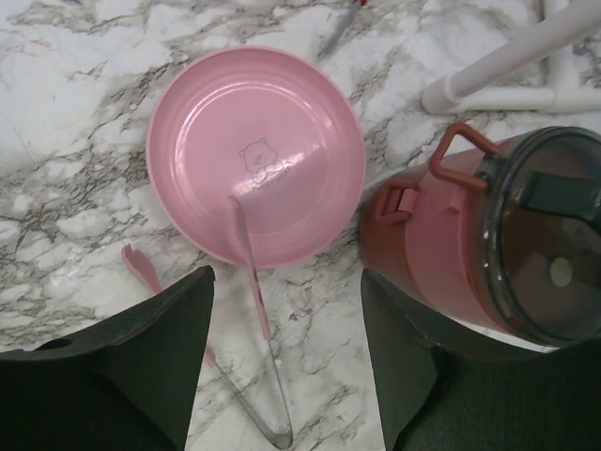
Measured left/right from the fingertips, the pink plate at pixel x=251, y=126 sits 43 millimeters left.
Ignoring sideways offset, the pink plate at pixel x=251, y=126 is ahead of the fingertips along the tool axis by 219 millimeters.
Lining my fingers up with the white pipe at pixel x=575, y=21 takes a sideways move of 194 millimeters right.
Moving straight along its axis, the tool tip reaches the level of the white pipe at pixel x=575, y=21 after 190 millimeters.
